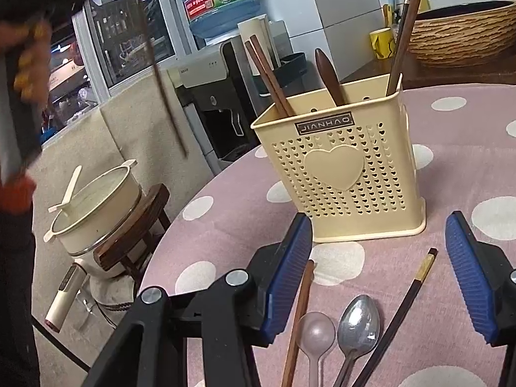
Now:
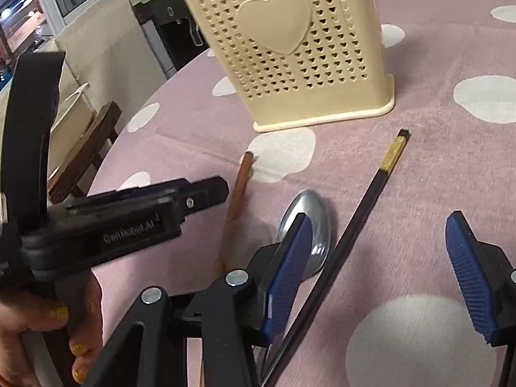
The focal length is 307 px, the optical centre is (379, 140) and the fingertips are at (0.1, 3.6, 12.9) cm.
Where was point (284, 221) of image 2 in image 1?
[343, 317]
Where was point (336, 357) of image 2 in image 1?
out of view
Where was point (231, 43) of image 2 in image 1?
[298, 178]
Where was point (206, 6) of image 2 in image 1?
[278, 148]
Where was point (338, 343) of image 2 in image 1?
out of view
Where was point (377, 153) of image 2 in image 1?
[412, 267]
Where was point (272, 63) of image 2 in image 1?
[331, 194]
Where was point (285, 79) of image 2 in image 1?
[340, 207]
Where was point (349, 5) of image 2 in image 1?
[393, 159]
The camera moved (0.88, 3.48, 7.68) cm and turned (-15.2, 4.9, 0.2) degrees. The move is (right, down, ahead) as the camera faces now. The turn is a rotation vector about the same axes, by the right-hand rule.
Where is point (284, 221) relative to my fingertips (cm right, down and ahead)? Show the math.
Same point in image 1: (343, 317)
Lens distortion: noticeable, but triangulation still works here
With the camera's turn undone = (343, 317) rotated by (15.2, -4.9, -0.2) degrees = (322, 223)
Shift in x = 322 - 284 = 38 px
Pixels from centre = 322 - 379 = -57 px
Depth = (focal length * move right - pixels from centre * move ahead) / shift = (307 * 0.88 - (-57) * 7.68) / 38 = (270.16 - (-437.76)) / 38 = 707.92 / 38 = 18.6 cm
Right of the camera ≈ -6.1 cm
Down from the camera ≈ 5.2 cm
Offset = (right, down, depth) - fingertips = (-6.1, 5.2, 18.6) - (0.1, 3.6, 12.9) = (-6.2, 1.6, 5.7) cm
Is that point where the fingertips would close? no
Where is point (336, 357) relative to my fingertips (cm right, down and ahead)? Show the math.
Same point in image 1: out of view, so can't triangulate
Estimated depth ≈ 12.1 cm
Right of the camera ≈ -2.1 cm
Down from the camera ≈ 10.5 cm
Offset = (right, down, depth) - fingertips = (-2.1, 10.5, 12.1) - (0.1, 3.6, 12.9) = (-2.2, 6.9, -0.8) cm
Is that point where the fingertips would close? no
